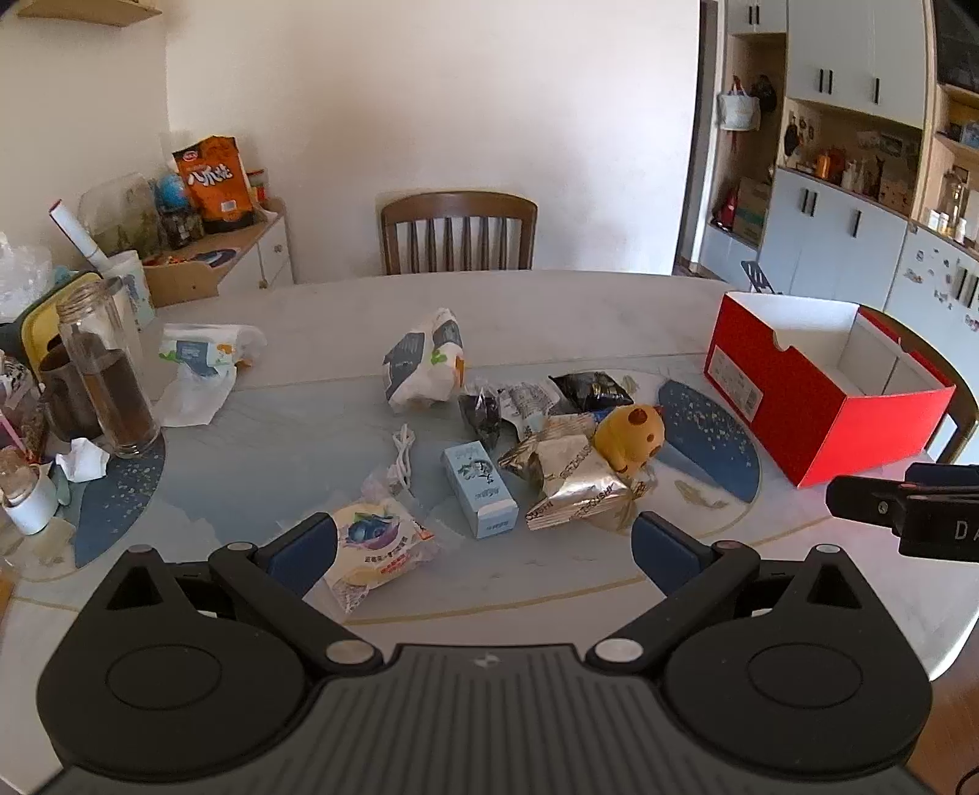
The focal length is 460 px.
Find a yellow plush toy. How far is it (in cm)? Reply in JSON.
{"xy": [629, 438], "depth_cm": 32.8}
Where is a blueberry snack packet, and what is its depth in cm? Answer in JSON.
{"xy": [375, 544], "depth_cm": 27.1}
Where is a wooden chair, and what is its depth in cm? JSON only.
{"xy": [459, 232], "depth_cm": 131.2}
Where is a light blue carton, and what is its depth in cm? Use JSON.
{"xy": [480, 489], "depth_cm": 32.3}
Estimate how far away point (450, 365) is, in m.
0.396
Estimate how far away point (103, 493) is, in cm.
32.7
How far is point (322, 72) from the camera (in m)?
0.951
